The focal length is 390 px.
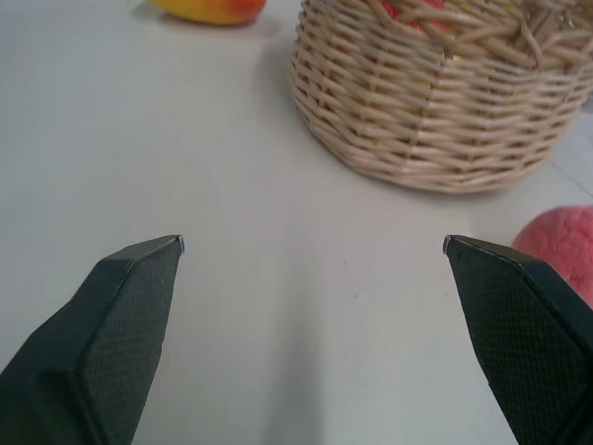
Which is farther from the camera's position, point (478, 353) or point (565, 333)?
point (478, 353)

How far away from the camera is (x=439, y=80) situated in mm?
199

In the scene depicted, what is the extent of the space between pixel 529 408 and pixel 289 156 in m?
0.207

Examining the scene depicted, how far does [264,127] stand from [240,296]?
13.8cm

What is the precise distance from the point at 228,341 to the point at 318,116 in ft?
0.514

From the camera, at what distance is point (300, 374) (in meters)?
0.157

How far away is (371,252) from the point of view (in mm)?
211

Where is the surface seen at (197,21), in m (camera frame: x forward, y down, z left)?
(0.367, -0.193, 0.094)

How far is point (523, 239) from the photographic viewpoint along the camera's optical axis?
7.91 inches

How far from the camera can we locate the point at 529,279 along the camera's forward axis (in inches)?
2.76

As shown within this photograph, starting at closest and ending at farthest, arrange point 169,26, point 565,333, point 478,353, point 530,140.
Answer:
point 565,333 < point 478,353 < point 530,140 < point 169,26

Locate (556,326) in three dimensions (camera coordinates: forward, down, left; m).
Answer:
(0.063, 0.017, -0.042)

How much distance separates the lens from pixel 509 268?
75 mm

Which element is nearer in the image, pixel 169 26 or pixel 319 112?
pixel 319 112

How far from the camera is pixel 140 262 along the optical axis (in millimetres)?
77

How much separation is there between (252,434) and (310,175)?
0.153 m

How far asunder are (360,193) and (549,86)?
112mm

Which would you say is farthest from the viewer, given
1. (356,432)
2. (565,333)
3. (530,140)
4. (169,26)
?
(169,26)

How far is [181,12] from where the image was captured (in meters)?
0.344

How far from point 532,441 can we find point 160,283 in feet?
0.257

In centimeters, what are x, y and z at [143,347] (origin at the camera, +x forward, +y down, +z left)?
(7.6, 2.5, 3.0)

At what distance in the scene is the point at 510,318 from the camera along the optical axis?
2.91 inches

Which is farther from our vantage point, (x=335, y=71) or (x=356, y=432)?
(x=335, y=71)
